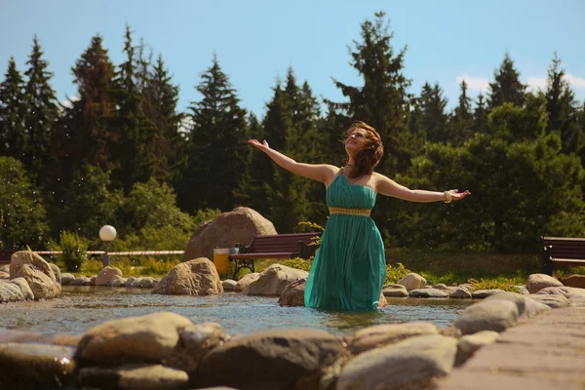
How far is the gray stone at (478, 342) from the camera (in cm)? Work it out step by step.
Edge pixels: (457, 346), (499, 335)
Physical span ≈ 20.9 cm
Span in the image = √((499 - 457)² + (346 - 335)²) = 43 px
Focal length ≈ 720 px
Depth = focal length × physical span / span in the image = 720 × 20.9 / 43 = 350.0 cm
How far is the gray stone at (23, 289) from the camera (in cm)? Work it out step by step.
Edge pixels: (15, 277), (33, 299)
Physical span ≈ 35.4 cm
Span in the image = √((33 - 15)² + (299 - 277)²) = 28 px
Depth = focal length × physical span / span in the image = 720 × 35.4 / 28 = 910.3 cm
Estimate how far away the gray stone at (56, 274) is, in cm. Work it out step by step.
Edge pixels: (51, 262), (60, 284)
Physical span ≈ 42.3 cm
Span in the image = √((60 - 51)² + (284 - 262)²) = 24 px
Depth = focal length × physical span / span in the image = 720 × 42.3 / 24 = 1269.0 cm
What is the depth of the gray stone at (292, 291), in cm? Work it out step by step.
Edge pixels: (278, 300), (304, 300)
Physical span ≈ 26.1 cm
Span in the image = 304 - 278 = 26 px
Depth = focal length × physical span / span in the image = 720 × 26.1 / 26 = 722.8 cm
